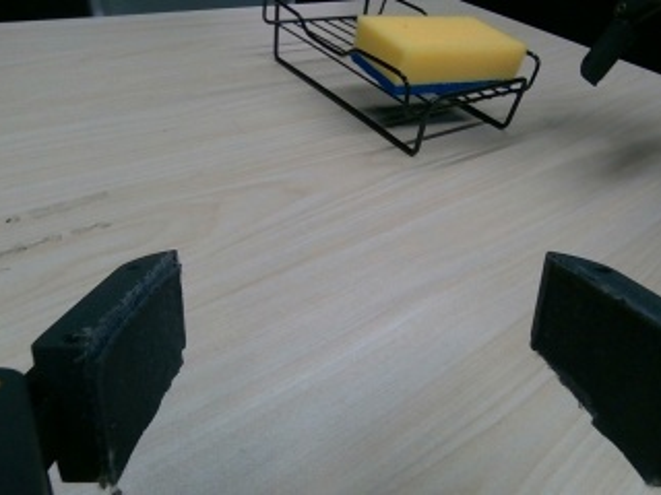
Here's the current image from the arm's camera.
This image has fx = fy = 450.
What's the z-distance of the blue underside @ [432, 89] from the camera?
Roughly 0.323 meters.
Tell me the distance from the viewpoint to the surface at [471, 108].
Roughly 0.389 meters.
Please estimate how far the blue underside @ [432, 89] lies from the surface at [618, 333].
Roughly 0.281 meters.
